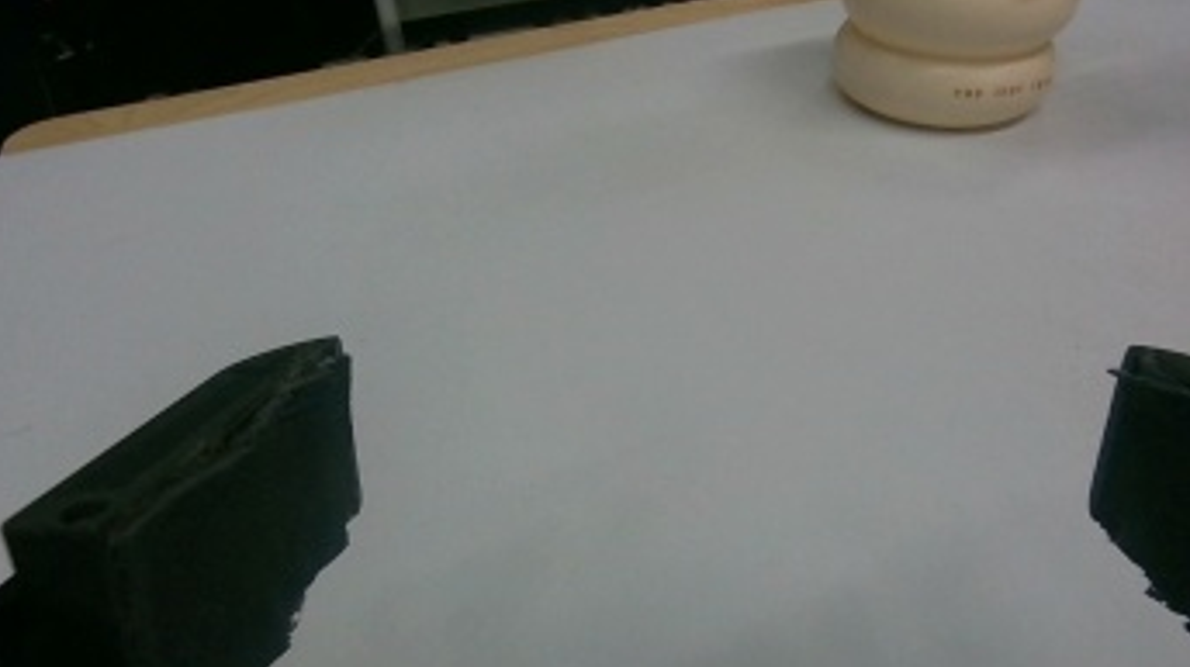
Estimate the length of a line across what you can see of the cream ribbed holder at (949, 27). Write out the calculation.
True size ≈ 9.1 cm
Edges: (845, 27), (1063, 27)
Apparent size = 1063 - 845 = 218 px
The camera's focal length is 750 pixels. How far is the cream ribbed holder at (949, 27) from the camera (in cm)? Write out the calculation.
Distance from the camera = focal length × true size / apparent size = 750 × 9.1 / 218 = 31.3 cm
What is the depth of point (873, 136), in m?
0.340
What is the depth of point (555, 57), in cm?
42.4
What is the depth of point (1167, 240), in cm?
27.5
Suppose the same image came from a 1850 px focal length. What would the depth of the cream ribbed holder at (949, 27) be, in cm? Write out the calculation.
Distance from the camera = focal length × true size / apparent size = 1850 × 9.1 / 218 = 77.2 cm
